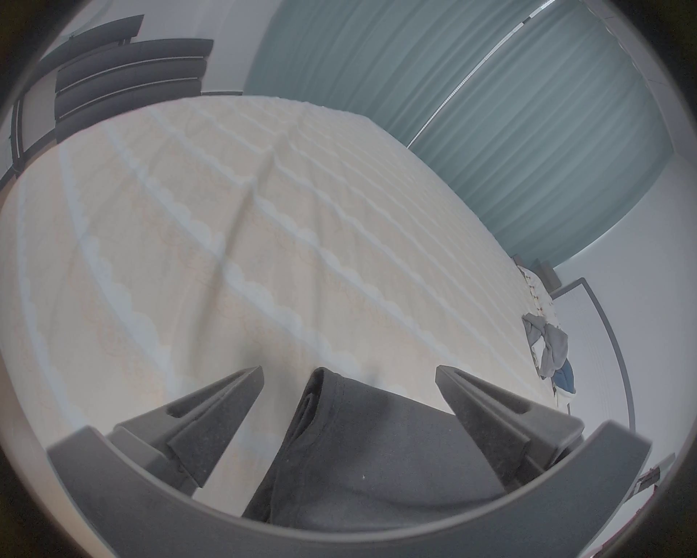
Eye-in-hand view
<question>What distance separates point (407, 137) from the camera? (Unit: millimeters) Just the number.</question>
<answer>1106</answer>
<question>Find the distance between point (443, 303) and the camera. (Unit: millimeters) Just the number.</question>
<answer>254</answer>
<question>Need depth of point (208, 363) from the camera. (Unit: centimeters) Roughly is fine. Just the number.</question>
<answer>9</answer>
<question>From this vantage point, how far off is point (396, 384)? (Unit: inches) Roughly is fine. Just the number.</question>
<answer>6</answer>
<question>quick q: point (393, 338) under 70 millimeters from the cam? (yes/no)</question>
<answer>No.</answer>
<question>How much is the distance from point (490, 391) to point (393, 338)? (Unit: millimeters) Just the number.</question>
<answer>120</answer>
